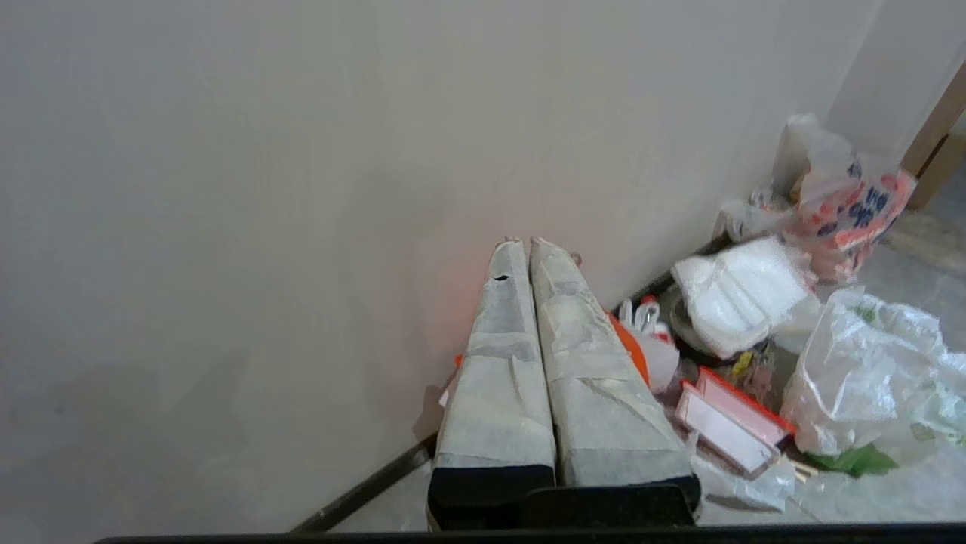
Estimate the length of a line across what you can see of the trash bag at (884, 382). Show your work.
Real size ≈ 28.2 cm
Edges: (856, 475), (908, 306)
Apparent size = √((908 − 856)² + (475 − 306)²) = 177 px
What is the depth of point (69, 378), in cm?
39.4
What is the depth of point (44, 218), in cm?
32.7
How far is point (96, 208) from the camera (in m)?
0.34
